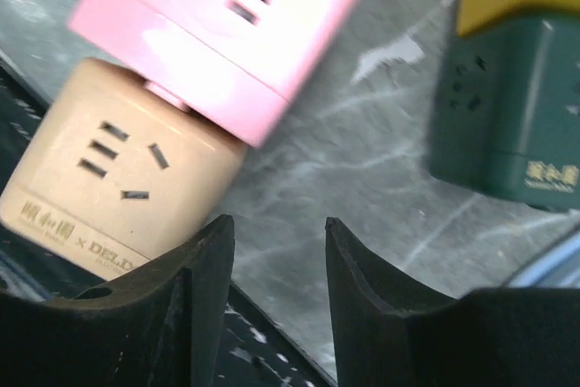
If this photo were flipped top-to-bottom, on which side would the tan plastic cube socket at pixel [127, 167] appear, right or left? Left.
Sliding the tan plastic cube socket at pixel [127, 167] straight sideways in the image until it meets the pink plastic cube socket at pixel [221, 30], which direction would it travel: right or left? Right.
